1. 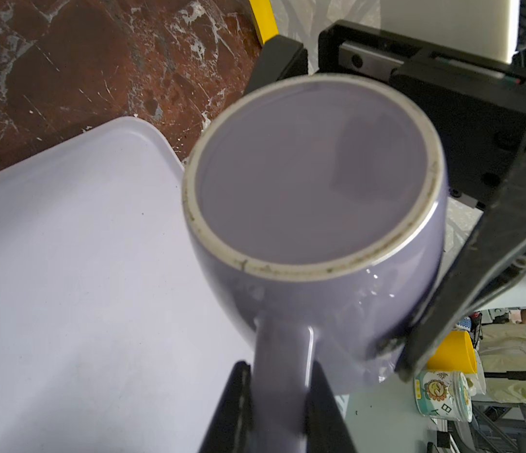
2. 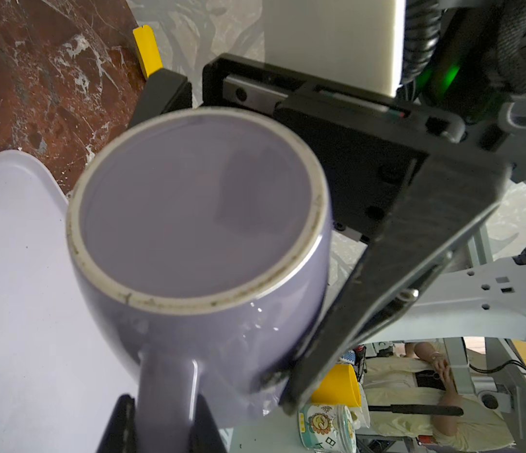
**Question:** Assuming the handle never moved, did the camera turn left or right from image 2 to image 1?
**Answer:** Left

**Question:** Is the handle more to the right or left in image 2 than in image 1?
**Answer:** Left

